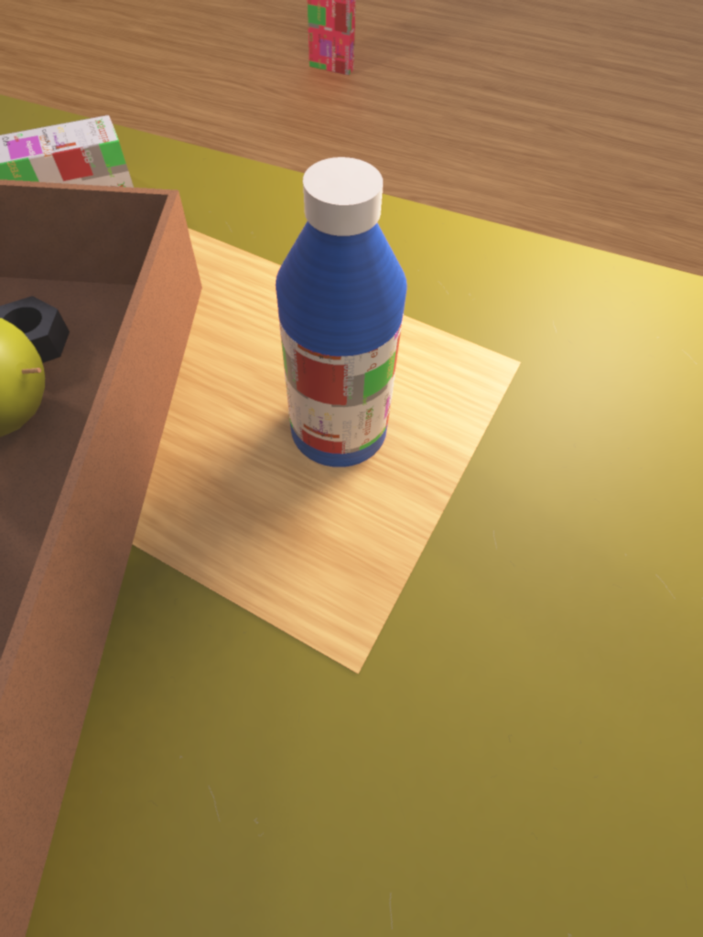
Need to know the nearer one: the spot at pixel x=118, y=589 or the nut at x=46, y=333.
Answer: spot at pixel x=118, y=589
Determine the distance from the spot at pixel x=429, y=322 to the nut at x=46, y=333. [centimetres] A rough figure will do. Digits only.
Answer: 25
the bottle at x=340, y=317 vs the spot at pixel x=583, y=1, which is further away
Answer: spot at pixel x=583, y=1
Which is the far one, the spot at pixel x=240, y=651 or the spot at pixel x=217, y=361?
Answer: spot at pixel x=217, y=361
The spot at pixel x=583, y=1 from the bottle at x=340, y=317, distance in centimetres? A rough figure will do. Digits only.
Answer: 355
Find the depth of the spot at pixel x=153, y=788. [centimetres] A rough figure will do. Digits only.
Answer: 25
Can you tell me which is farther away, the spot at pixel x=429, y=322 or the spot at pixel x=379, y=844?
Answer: spot at pixel x=429, y=322
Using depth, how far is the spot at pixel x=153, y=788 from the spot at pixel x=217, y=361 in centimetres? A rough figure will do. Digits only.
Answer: 24
